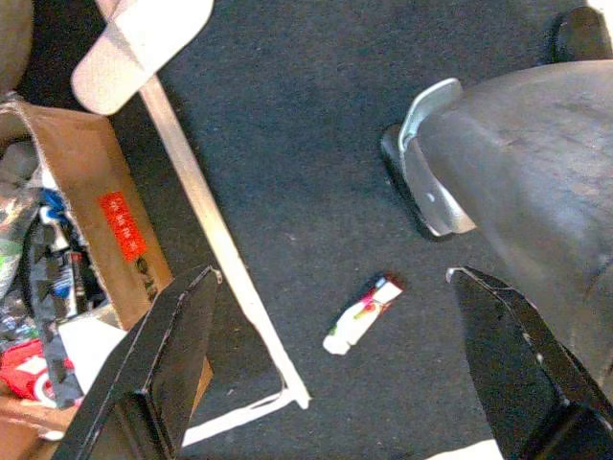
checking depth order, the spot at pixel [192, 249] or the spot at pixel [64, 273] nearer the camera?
The spot at pixel [64, 273]
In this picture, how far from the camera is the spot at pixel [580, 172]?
111 mm
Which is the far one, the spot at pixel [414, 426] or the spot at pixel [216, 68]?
The spot at pixel [414, 426]
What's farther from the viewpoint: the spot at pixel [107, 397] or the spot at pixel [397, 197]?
The spot at pixel [397, 197]
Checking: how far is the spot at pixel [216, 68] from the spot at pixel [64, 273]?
362 mm
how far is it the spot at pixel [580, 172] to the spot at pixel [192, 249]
588 mm
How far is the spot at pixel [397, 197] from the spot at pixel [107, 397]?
566 mm
